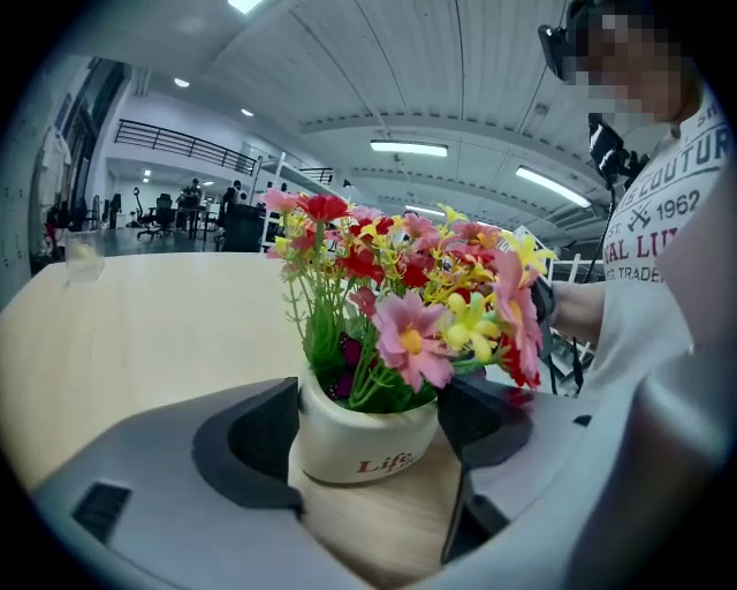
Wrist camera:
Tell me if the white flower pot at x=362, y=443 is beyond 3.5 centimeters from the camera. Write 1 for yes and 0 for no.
1

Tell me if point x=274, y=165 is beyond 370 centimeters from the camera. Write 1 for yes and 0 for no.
0

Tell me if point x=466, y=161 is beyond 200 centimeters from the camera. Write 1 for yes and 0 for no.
1

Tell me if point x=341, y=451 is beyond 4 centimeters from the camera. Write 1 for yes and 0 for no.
1

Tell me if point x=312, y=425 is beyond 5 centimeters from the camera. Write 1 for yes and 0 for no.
1

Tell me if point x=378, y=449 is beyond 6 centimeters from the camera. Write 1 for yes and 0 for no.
1

